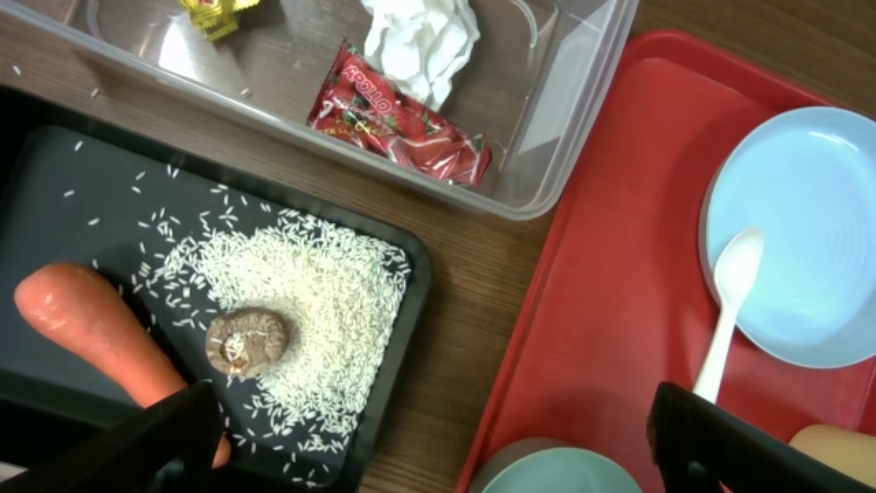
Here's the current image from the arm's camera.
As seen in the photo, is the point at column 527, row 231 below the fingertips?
No.

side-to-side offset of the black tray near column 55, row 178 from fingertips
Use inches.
Maybe 9.2 inches left.

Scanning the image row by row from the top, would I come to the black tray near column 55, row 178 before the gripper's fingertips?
Yes.

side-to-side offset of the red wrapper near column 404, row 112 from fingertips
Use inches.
Maybe 0.8 inches left.

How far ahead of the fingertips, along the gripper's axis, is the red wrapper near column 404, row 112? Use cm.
20.3 centimetres from the fingertips.

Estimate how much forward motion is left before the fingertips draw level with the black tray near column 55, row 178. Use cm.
It's 18.8 centimetres.

